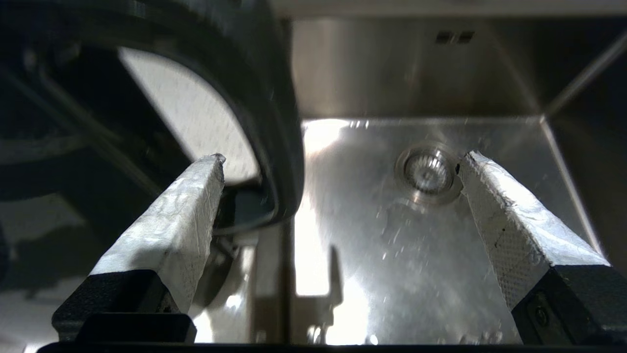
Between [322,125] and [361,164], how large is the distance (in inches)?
3.89

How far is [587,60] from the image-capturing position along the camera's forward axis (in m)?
0.455

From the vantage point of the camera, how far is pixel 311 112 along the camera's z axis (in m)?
0.545

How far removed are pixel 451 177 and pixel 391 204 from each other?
0.113 metres

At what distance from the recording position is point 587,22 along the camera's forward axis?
409mm

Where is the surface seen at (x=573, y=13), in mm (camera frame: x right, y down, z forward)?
(335, -209, 410)

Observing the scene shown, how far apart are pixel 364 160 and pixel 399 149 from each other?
0.064 metres

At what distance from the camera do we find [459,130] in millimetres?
559

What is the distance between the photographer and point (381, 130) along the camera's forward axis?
0.554m

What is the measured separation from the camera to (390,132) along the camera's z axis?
552 millimetres

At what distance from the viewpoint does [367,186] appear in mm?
518

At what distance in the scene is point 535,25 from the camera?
0.411 m

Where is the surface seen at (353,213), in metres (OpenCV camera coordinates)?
(0.063, 0.057, 0.501)

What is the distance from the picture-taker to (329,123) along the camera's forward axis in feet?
1.847

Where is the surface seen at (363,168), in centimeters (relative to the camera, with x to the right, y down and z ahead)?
(8.3, -1.4, 53.1)
